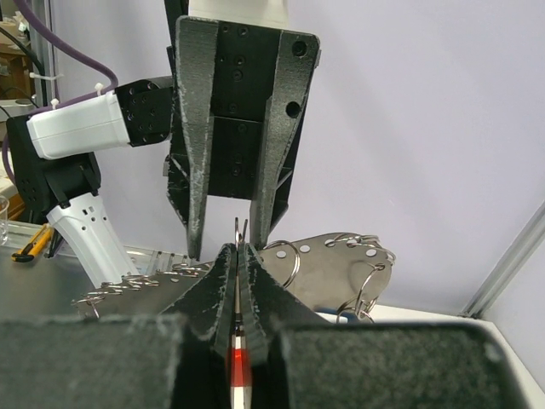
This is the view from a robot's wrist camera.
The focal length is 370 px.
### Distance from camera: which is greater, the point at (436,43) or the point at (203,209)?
The point at (436,43).

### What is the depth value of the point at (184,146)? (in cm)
~21.3 centimetres.

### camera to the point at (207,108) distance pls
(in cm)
~18.5 centimetres.

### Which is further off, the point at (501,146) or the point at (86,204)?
The point at (501,146).

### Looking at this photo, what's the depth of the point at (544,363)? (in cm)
~78.9 centimetres.

